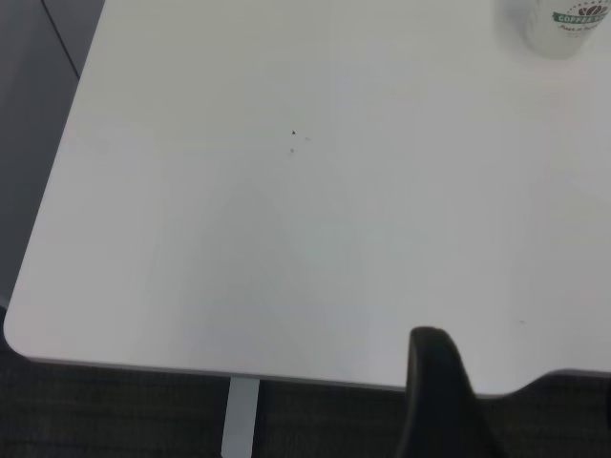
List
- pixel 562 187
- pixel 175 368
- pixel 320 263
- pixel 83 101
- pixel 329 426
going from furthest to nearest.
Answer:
pixel 329 426
pixel 83 101
pixel 562 187
pixel 320 263
pixel 175 368

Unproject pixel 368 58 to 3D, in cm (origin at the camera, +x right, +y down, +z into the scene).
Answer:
(5.7, -18.2, 60.3)

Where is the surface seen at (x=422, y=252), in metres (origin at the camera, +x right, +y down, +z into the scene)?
(0.096, 0.014, 0.511)

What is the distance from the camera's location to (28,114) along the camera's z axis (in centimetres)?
99.3

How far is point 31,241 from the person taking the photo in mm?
513

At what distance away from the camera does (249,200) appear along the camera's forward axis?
532 mm

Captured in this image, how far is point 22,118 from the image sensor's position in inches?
38.58

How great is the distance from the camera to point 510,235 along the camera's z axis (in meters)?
0.519

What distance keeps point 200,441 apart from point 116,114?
85.0cm

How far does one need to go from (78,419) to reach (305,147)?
96.0 cm

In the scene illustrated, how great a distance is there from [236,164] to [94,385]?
91.1 cm

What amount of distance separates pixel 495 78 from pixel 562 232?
17.5cm

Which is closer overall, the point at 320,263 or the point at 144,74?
the point at 320,263

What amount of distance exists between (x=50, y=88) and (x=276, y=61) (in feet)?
2.045

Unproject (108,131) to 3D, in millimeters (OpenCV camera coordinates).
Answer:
(-195, -100, 563)

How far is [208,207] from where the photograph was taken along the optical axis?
1.735 feet

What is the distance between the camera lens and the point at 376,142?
1.835 ft

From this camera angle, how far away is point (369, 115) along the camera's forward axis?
573 mm

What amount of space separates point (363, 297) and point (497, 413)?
2.937 feet

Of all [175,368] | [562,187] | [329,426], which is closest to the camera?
[175,368]

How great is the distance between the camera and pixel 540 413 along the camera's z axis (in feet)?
4.100

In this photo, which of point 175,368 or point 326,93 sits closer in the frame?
point 175,368

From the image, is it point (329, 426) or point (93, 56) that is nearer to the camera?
point (93, 56)
